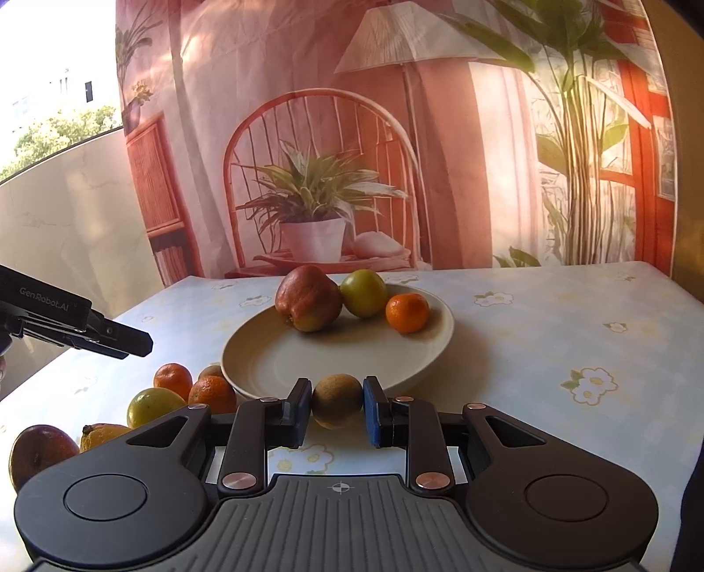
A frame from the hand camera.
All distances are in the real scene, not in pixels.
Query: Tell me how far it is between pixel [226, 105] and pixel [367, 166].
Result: My estimate is 32.5 cm.
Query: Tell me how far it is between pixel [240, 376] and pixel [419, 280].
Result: My estimate is 26.3 cm.
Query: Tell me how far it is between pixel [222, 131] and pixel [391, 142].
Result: My estimate is 35.2 cm.
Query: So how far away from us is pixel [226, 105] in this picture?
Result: Depth: 54.9 cm.
